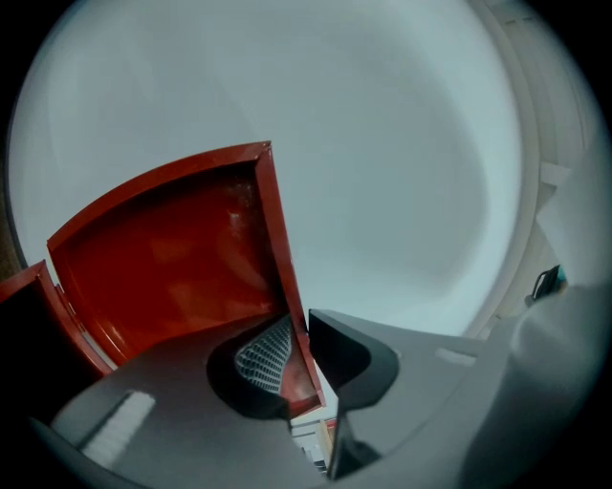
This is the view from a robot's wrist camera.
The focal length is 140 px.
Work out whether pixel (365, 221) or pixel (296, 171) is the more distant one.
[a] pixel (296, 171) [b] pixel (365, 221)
[b]

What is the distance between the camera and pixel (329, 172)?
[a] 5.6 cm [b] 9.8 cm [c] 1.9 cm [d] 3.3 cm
[b]

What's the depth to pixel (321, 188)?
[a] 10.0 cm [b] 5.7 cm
[a]

